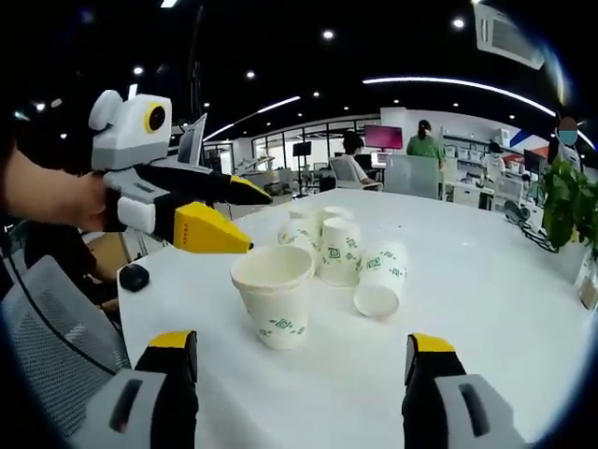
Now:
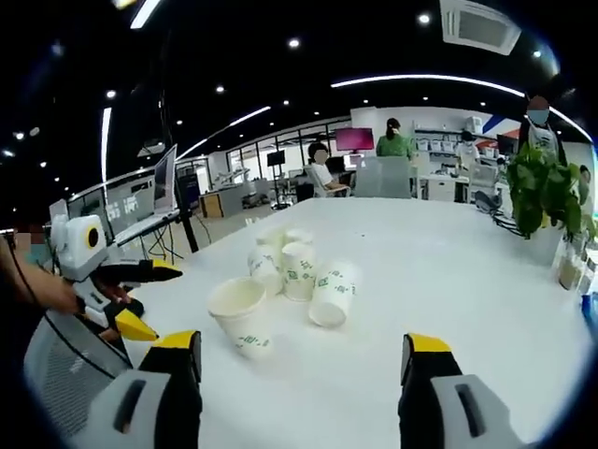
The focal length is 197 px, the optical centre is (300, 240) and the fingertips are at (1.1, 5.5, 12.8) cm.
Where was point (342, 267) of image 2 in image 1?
[395, 248]
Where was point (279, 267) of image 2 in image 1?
[316, 244]
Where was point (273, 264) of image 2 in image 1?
[309, 240]
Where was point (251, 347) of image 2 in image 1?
[284, 334]
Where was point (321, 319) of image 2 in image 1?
[369, 306]
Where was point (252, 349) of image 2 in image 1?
[285, 336]
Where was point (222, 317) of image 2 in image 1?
[254, 290]
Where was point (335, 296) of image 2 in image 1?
[389, 279]
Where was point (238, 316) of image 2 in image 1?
[276, 290]
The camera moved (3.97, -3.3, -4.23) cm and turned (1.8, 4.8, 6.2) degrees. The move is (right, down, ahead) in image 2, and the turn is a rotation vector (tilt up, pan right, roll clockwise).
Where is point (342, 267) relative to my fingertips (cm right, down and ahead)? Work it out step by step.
Same point in image 1: (395, 248)
Lens distortion: too large to triangulate
Depth: about 28.2 cm
Right of the camera: about 6.2 cm
Down from the camera: about 3.8 cm
Offset = (right, down, depth) - fingertips = (6.2, 3.8, 28.2) - (1.1, 5.5, 12.8) = (5.1, -1.7, 15.4) cm
Would closing now pinch that exact spot? no
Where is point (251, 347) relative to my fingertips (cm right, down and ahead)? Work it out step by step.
Same point in image 1: (284, 334)
Lens distortion: too large to triangulate
Depth: about 20.7 cm
Right of the camera: about -5.8 cm
Down from the camera: about 12.8 cm
Offset = (right, down, depth) - fingertips = (-5.8, 12.8, 20.7) - (1.1, 5.5, 12.8) = (-6.9, 7.3, 7.9) cm
Would closing now pinch that exact spot? no
